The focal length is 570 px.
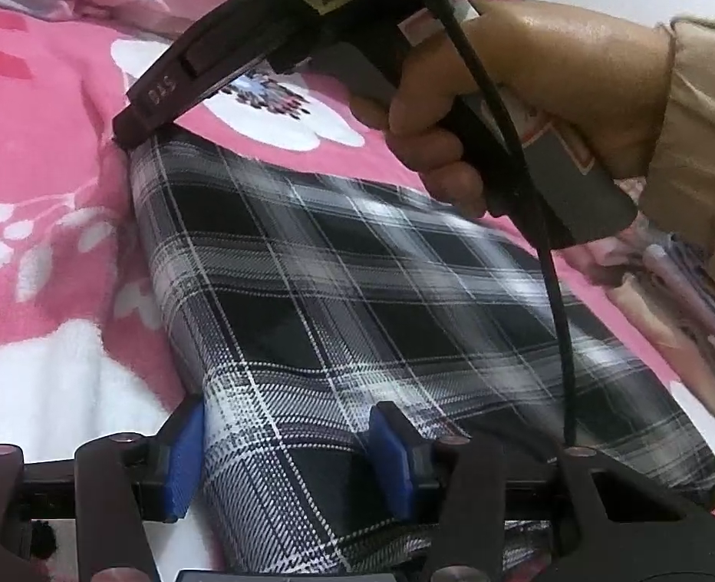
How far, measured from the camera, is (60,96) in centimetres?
30.3

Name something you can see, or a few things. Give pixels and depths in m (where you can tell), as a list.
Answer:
- black cable (556, 303)
- plaid cloth (365, 299): 0.216 m

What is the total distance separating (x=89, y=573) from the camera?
0.190 ft

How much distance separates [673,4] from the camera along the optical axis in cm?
138.3

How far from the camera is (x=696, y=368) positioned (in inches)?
18.08

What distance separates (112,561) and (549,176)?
171 millimetres

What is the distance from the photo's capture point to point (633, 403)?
23.4cm

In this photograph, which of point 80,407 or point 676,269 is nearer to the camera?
point 80,407

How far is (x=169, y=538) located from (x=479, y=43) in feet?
0.528

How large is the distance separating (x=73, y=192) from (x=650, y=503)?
238 mm

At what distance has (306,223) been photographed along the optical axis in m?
0.240

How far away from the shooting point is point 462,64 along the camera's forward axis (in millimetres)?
160

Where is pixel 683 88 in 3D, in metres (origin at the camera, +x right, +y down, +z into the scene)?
(0.108, -0.064, 0.156)

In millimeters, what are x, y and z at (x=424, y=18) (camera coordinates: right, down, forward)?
(23, -84, 163)

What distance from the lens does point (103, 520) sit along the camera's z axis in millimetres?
69

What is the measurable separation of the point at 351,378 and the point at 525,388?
8.2 cm

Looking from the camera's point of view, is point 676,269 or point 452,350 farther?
point 676,269

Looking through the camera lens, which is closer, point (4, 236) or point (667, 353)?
point (4, 236)
